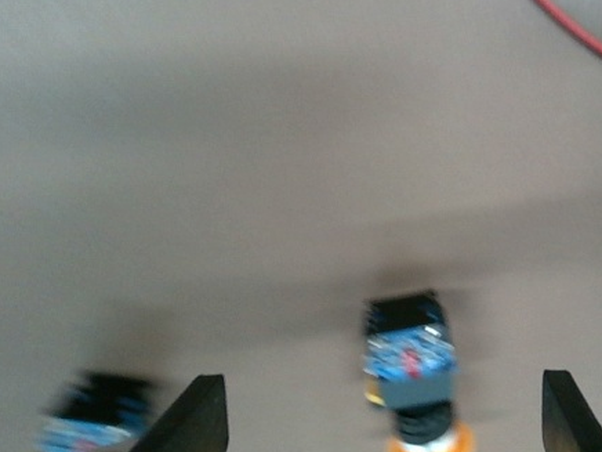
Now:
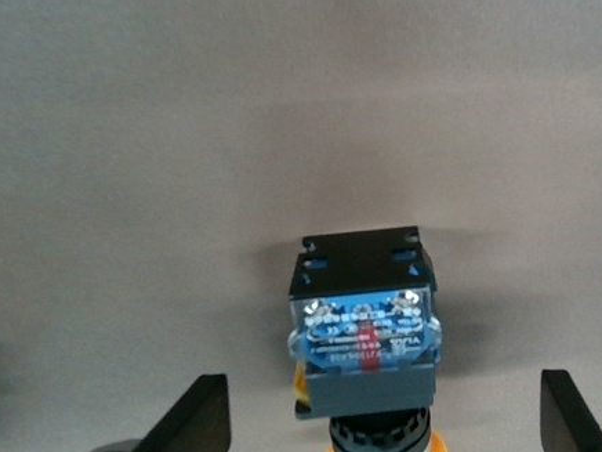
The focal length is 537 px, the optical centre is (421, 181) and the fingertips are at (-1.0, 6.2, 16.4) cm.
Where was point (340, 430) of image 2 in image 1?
[397, 418]
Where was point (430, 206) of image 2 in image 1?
[441, 275]
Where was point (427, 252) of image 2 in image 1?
[441, 304]
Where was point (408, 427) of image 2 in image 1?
[439, 414]
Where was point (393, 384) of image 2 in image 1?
[427, 385]
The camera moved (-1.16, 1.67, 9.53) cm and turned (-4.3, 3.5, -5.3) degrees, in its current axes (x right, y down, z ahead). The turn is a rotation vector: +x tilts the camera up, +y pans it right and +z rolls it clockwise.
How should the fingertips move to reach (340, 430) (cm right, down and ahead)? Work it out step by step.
Same point in image 1: (397, 418)
Lens distortion: small
Corrected for the turn = (397, 418) rotated by (4.3, -3.5, 5.3) degrees = (346, 368)
Shift in y = 368 - 430 = -62 px
Pixels from centre = 368 - 181 = 187 px
Depth = (focal length × move down - pixels from centre × move ahead) / shift = (537 × 1.67 - 187 × 9.53) / (-62) = (896.79 - 1782.11) / (-62) = -885.32 / (-62) = 14.3 cm
Right of the camera = (x - centre x) × depth / focal length = (340 - 421) × 14.3 / 537 = -2.2 cm
Down from the camera = (y - centre y) × depth / focal length = (430 - 181) × 14.3 / 537 = 6.6 cm
From the fingertips = (right, down, depth) - fingertips = (-2.2, 6.6, 14.3) - (-1.0, 6.2, 16.4) = (-1.2, 0.4, -2.1) cm
Would the fingertips close on that exact spot? yes
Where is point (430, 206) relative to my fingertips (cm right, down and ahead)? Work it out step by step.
Same point in image 1: (441, 275)
Lens distortion: small
Corrected for the turn = (441, 275) rotated by (4.3, -3.5, 5.3) degrees = (401, 234)
Shift in x = 401 - 430 = -29 px
Pixels from centre = 401 - 421 = -20 px
Depth = (focal length × move right - pixels from centre × move ahead) / shift = (537 × (-1.16) - (-20) × 9.53) / (-29) = (-622.92 - (-190.6)) / (-29) = -432.32 / (-29) = 14.9 cm
Right of the camera = (x - centre x) × depth / focal length = (430 - 421) × 14.9 / 537 = 0.2 cm
Down from the camera = (y - centre y) × depth / focal length = (206 - 181) × 14.9 / 537 = 0.7 cm
From the fingertips = (right, down, depth) - fingertips = (0.2, 0.7, 14.9) - (-1.0, 6.2, 16.4) = (1.2, -5.5, -1.5) cm
Would the fingertips close on that exact spot? no
